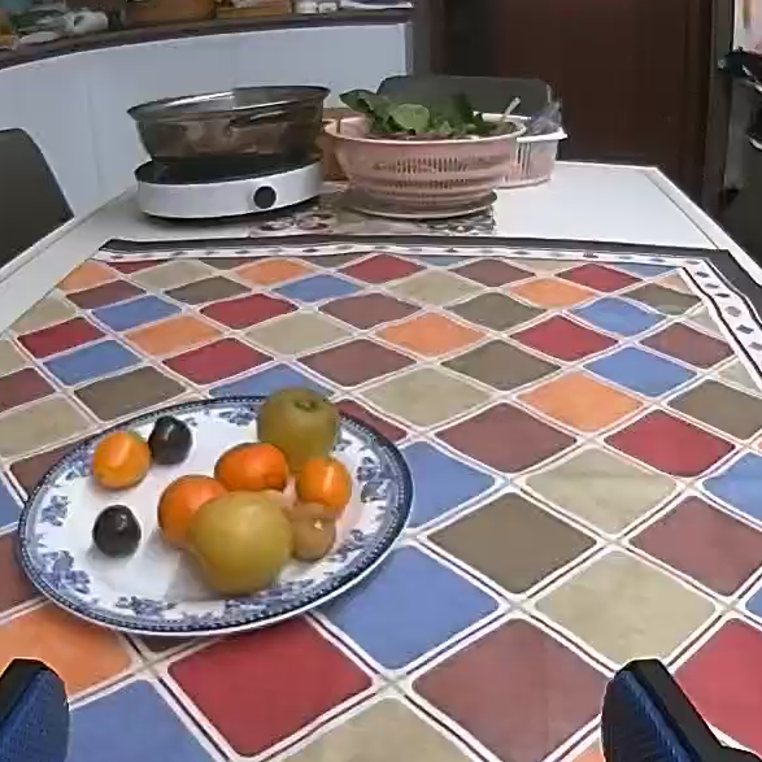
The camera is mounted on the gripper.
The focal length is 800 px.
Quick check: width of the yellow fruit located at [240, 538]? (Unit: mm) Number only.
46

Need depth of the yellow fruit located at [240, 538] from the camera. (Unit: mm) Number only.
363

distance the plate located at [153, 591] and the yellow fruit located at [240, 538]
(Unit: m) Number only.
0.059

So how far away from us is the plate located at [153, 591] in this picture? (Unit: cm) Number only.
38.4

